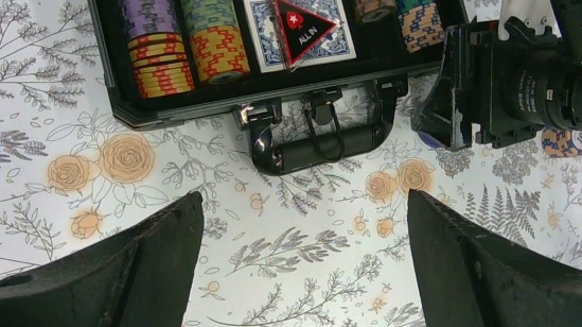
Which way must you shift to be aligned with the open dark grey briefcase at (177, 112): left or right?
Left.

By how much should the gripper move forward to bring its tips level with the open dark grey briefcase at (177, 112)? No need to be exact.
0.12 metres.

